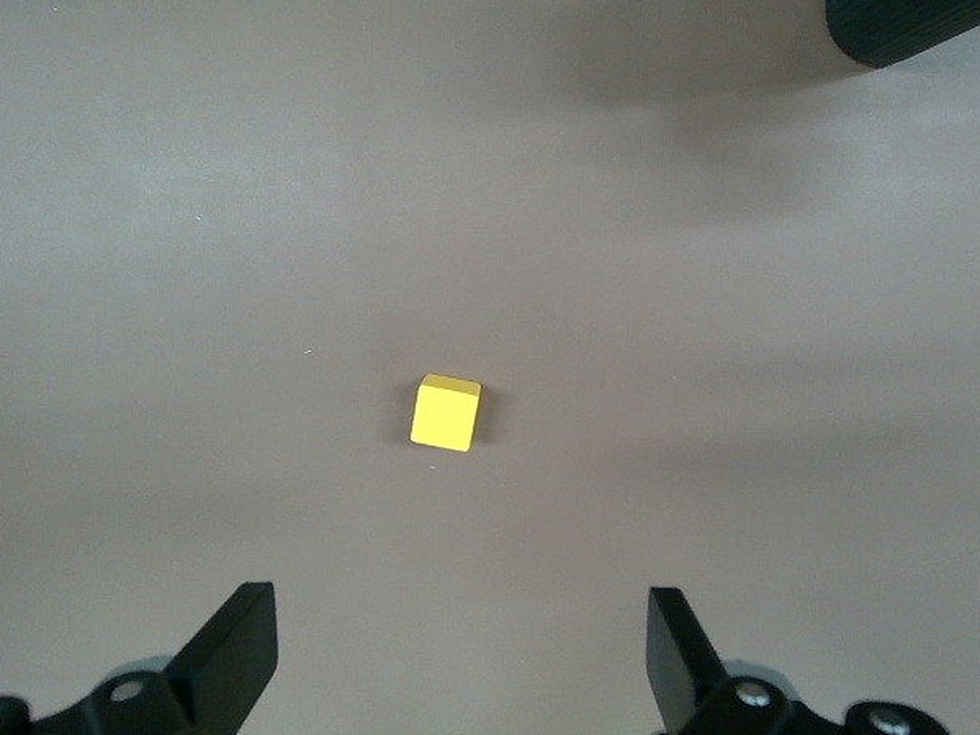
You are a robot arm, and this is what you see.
- distance from fingertips to the yellow block (centimeters): 36.2
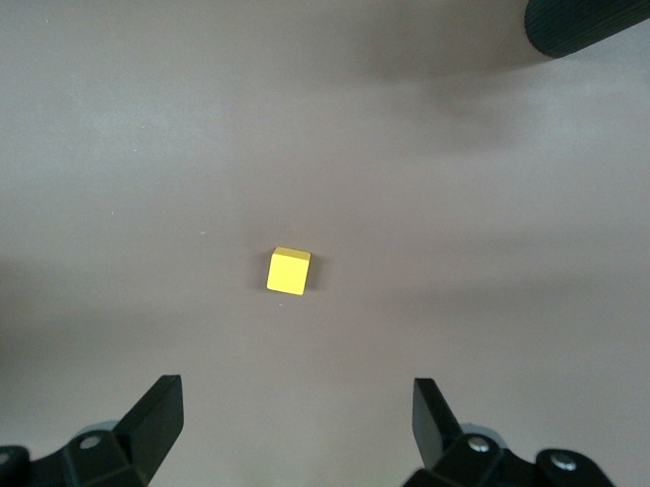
- distance from fingertips to the yellow block (centimeters): 36.2
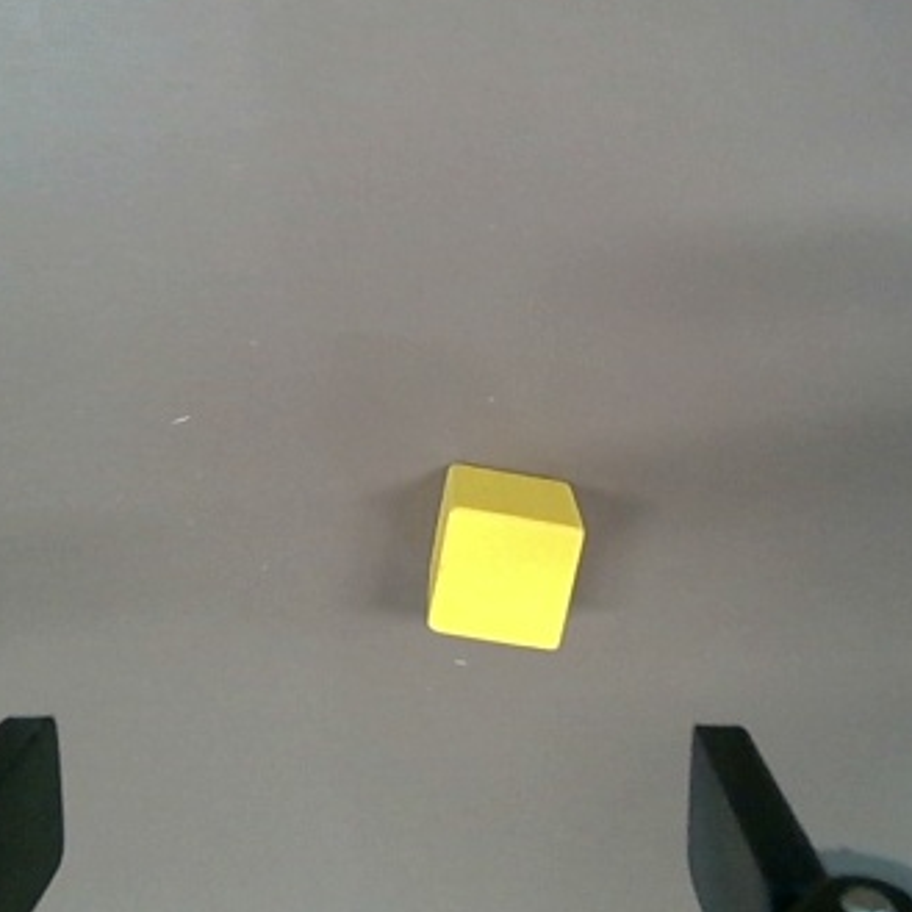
- distance from fingertips to the yellow block (centimeters): 22.2
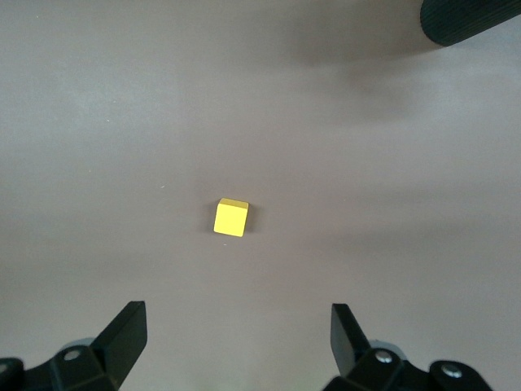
- distance from fingertips to the yellow block (centimeters): 36.2
